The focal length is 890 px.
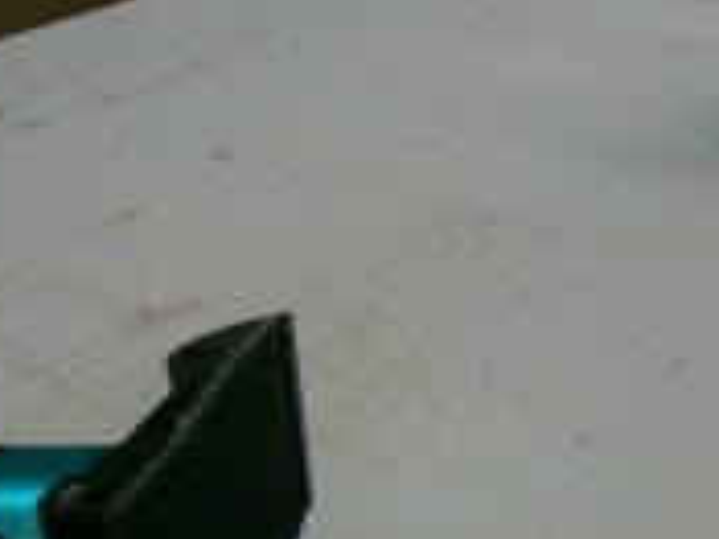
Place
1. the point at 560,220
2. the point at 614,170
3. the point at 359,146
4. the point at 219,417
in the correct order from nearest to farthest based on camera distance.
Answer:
1. the point at 219,417
2. the point at 560,220
3. the point at 614,170
4. the point at 359,146

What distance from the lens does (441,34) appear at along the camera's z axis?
455mm

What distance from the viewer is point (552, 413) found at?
0.626 feet

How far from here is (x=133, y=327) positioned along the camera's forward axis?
0.26 m

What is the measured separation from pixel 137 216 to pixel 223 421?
0.26 meters

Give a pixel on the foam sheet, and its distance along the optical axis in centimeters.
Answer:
(540, 450), 18.2 centimeters

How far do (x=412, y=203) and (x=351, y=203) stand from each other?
22 millimetres

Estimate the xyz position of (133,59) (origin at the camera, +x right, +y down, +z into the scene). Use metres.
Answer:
(-0.115, -0.111, 0.517)

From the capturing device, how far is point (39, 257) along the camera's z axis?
318 millimetres

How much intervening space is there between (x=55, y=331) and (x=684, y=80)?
24.1 centimetres

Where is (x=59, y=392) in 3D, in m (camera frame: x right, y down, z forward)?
(-0.073, 0.032, 0.242)

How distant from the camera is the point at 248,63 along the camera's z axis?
47.3 cm

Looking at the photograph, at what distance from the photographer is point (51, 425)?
0.757 ft

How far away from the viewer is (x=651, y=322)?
21.1 centimetres

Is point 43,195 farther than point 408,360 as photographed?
Yes

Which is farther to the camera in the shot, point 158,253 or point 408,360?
point 158,253

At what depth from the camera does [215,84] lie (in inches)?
17.72

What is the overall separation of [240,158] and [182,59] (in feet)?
0.53
